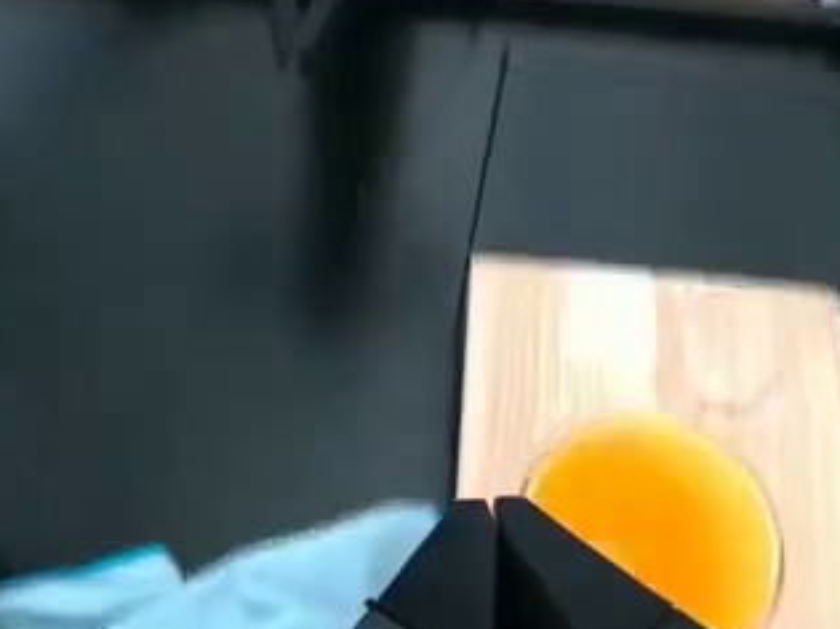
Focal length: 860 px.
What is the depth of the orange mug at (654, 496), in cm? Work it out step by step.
True size ≈ 8.1 cm
Edge pixels: (569, 434), (776, 584)
Size in the image = √((776 − 569)² + (584 − 434)²) = 256 px
Distance from the camera = focal length × true size ÷ size in the image = 860 × 8.1 ÷ 256 = 27.2 cm
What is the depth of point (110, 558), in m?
0.407
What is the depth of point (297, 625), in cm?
36.1
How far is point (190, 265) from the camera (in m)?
0.488
